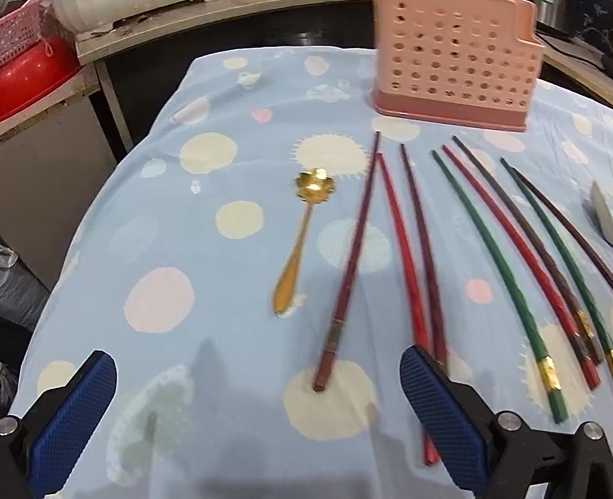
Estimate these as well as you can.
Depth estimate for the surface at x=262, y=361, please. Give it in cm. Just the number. 17.5
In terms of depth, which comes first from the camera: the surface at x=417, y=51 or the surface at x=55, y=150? surface at x=417, y=51
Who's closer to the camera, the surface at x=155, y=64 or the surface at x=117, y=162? surface at x=155, y=64
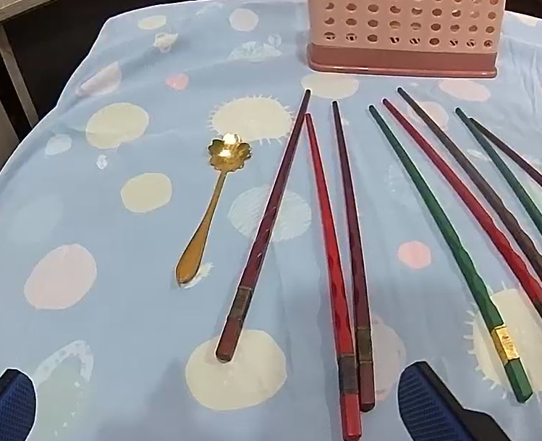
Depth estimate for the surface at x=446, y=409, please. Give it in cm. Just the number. 9.0
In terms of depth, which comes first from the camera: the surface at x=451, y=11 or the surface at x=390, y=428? surface at x=390, y=428
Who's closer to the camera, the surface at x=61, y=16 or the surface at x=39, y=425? surface at x=39, y=425
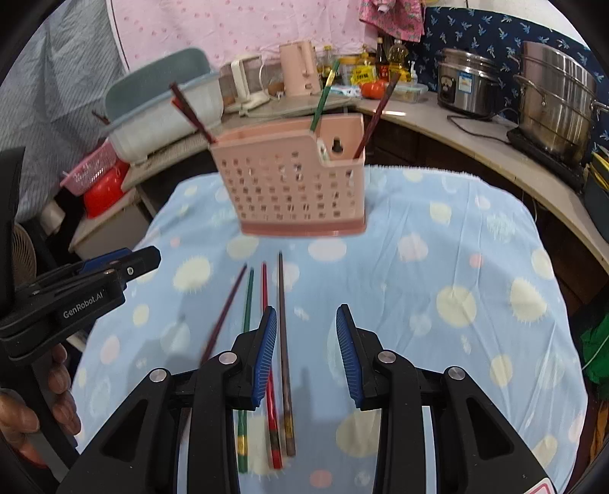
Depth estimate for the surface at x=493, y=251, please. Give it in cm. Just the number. 24.2
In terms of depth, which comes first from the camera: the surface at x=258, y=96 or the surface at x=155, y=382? surface at x=155, y=382
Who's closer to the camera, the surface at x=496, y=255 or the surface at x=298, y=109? surface at x=496, y=255
